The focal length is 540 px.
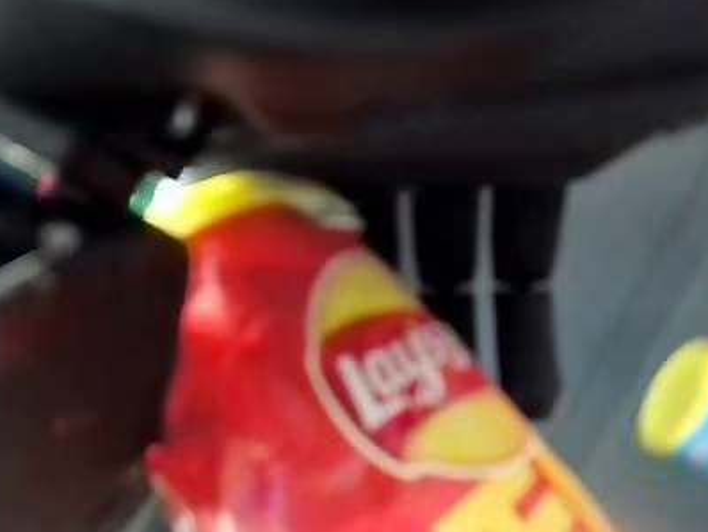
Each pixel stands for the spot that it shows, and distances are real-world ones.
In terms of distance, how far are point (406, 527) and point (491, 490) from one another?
0.015 meters

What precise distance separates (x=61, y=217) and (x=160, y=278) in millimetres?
12

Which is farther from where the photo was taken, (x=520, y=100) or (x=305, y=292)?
(x=305, y=292)

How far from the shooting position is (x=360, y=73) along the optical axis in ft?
0.196

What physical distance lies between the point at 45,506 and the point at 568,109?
0.082m

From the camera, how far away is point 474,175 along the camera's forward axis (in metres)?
0.081

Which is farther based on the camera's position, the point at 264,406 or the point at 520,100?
the point at 264,406

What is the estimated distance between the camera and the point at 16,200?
6.6 cm

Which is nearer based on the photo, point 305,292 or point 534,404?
point 305,292

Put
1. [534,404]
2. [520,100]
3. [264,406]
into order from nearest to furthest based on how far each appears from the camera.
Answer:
1. [520,100]
2. [264,406]
3. [534,404]

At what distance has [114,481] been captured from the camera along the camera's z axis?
0.080 metres

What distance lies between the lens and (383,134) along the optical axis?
0.072 metres

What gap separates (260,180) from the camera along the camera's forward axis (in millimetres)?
90

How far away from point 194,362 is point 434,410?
3.8 cm

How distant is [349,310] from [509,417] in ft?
0.109

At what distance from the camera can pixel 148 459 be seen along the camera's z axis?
0.083 metres

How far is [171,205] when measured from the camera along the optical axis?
8.6cm

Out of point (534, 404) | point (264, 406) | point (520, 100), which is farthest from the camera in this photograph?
point (534, 404)

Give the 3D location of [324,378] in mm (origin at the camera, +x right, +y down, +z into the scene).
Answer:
(-4, 17, 84)

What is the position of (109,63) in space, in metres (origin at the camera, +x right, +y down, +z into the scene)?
(-0.025, -0.021, 0.062)

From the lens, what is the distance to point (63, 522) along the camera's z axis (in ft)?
0.246

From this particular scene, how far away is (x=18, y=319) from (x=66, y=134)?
0.022 metres

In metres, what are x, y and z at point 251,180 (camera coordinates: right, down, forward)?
(-0.016, -0.013, 0.090)
